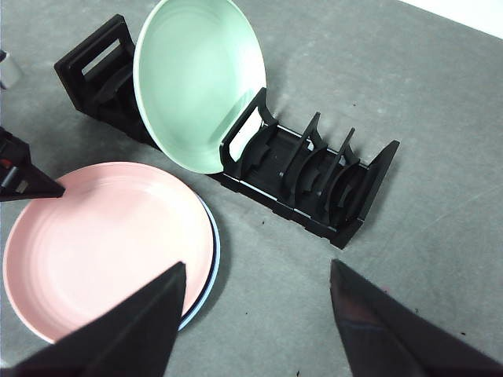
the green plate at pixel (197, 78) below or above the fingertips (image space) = above
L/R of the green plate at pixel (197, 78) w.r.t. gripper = left
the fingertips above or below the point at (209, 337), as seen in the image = above
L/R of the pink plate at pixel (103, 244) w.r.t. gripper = left
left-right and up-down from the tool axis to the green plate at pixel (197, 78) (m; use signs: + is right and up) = (-0.071, 0.040)
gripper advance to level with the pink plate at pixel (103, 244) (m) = 0.245
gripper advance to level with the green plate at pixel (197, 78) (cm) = 33.4
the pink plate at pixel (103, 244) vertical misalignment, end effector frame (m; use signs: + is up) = -0.132
